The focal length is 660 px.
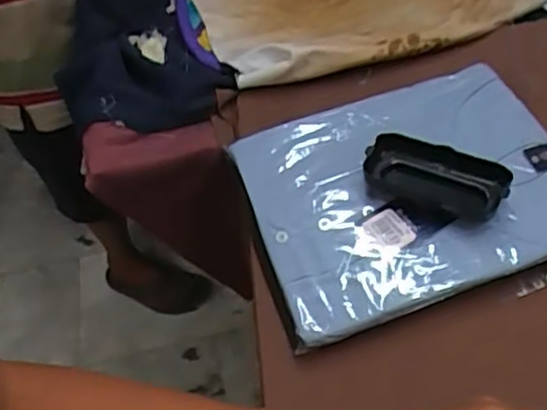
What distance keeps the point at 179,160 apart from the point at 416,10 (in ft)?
1.137

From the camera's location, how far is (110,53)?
81.7 centimetres

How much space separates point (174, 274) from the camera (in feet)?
5.433

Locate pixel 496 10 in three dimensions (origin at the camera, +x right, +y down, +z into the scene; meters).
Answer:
(0.252, -0.220, 0.734)

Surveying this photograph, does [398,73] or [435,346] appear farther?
[398,73]

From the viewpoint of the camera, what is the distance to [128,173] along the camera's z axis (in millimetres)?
701

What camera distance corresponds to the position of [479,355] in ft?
1.566

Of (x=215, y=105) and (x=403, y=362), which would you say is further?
(x=215, y=105)

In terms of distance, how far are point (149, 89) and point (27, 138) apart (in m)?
0.639

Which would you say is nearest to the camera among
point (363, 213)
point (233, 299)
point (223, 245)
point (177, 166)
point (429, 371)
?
point (429, 371)

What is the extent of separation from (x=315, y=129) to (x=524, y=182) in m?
0.191

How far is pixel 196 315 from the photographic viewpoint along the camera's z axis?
1.658 meters

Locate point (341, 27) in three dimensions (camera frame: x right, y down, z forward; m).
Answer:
(0.085, -0.223, 0.821)

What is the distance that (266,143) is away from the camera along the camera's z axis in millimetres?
603

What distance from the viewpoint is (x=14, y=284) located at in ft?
5.673

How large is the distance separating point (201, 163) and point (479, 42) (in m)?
0.324

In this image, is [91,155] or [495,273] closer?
[495,273]

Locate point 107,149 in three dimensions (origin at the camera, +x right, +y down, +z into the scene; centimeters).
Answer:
(-17.7, -5.9, 70.5)

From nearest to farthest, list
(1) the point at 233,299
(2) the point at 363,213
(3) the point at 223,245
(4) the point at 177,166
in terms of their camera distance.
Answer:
(2) the point at 363,213 → (4) the point at 177,166 → (3) the point at 223,245 → (1) the point at 233,299

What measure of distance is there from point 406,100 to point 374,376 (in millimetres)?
269

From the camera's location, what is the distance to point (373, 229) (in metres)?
0.524

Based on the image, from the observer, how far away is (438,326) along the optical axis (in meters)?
0.493

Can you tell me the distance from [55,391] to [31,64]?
95.3cm
